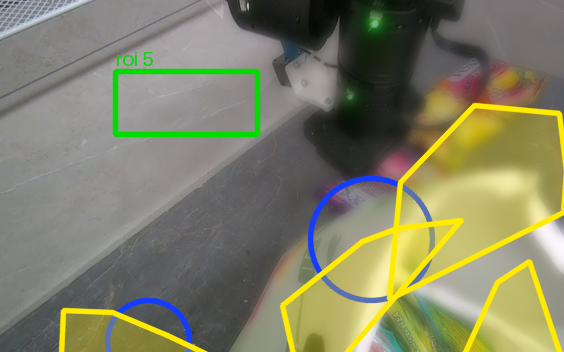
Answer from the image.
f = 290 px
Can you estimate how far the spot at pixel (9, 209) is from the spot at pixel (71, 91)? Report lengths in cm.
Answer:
16.4 cm.
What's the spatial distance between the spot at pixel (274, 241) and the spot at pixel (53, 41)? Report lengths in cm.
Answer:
34.2 cm.
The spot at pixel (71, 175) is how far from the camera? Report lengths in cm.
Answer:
45.2 cm.
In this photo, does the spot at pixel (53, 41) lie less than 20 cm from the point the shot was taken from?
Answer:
No.
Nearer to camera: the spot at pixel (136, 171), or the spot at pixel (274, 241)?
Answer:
The spot at pixel (274, 241).
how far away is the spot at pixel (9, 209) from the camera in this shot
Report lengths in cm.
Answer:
43.0 cm.
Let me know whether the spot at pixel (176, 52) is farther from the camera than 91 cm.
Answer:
No.
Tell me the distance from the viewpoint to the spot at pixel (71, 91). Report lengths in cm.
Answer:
41.2 cm.
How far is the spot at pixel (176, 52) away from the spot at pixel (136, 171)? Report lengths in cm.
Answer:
18.4 cm.
